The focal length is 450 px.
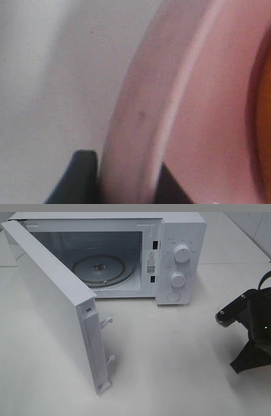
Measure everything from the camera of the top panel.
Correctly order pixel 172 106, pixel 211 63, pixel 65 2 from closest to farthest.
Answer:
pixel 172 106, pixel 211 63, pixel 65 2

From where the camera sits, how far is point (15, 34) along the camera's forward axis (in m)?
0.15

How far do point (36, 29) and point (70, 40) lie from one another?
1.5 centimetres

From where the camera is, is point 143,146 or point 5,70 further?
point 5,70

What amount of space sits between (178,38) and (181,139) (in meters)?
0.05

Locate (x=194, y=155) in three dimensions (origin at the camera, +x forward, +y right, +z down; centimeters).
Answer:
(14.2, 1.8, 1.6)

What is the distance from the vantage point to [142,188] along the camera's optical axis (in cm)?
8.7

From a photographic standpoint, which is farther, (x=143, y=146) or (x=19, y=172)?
(x=19, y=172)

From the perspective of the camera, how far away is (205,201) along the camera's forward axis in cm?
14.7

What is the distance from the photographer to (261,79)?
0.517 ft

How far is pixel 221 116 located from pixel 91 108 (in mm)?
56

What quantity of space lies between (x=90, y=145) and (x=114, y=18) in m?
0.05

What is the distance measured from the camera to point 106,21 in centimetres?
17.7

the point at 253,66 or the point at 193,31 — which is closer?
the point at 193,31

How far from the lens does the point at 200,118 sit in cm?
14.2

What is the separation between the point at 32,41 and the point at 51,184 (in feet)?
0.18

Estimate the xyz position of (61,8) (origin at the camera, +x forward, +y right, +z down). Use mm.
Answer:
(163, -28, -35)

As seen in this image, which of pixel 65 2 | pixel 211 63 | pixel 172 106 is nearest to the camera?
pixel 172 106

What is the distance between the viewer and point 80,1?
168mm

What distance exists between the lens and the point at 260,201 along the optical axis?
166 millimetres

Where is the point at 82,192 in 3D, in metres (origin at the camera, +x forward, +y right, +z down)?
(0.094, -0.011, 0.019)

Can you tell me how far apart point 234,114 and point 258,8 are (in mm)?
36

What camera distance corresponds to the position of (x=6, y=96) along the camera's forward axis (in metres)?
0.15
